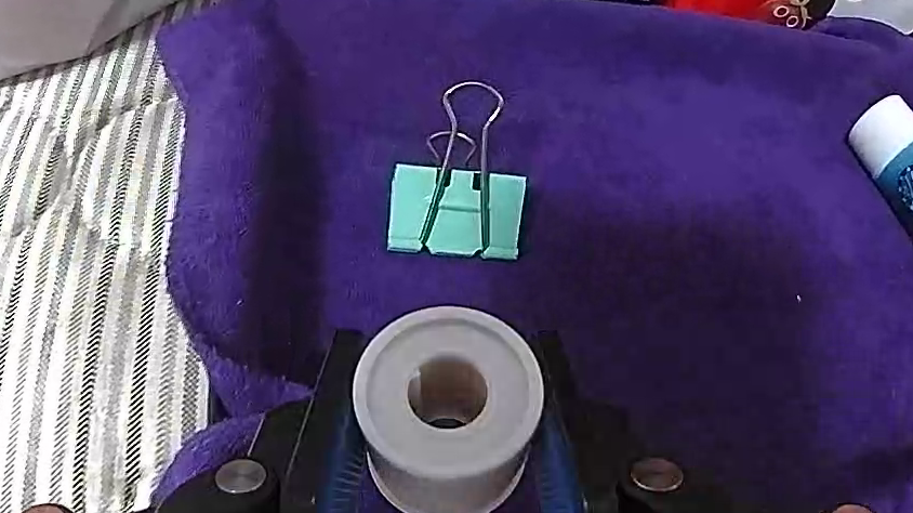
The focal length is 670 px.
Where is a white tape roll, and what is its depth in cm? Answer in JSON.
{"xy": [446, 387], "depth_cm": 10.2}
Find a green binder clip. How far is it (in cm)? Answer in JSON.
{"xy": [446, 207], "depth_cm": 20.4}
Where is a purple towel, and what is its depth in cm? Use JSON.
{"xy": [723, 271], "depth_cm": 22.2}
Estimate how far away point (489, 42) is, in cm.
24.9
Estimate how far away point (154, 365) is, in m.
0.176
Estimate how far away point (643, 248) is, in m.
0.223
